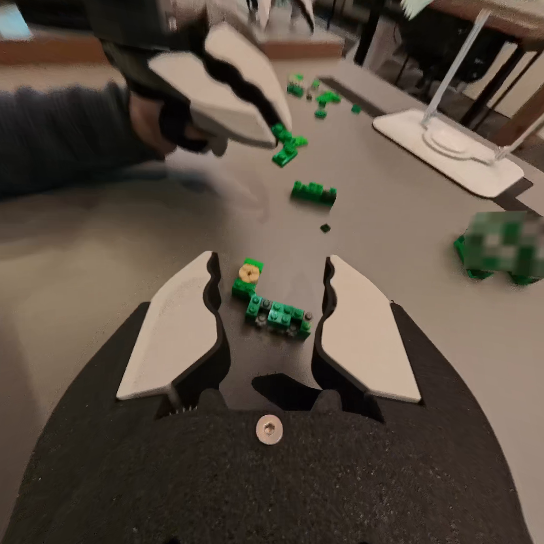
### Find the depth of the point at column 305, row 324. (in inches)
6.3 inches.

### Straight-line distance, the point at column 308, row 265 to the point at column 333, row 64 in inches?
24.0 inches.

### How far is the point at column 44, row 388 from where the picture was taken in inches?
5.3 inches.

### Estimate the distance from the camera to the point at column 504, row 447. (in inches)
6.1 inches.

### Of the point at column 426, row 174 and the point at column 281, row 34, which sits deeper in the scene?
The point at column 281, row 34.

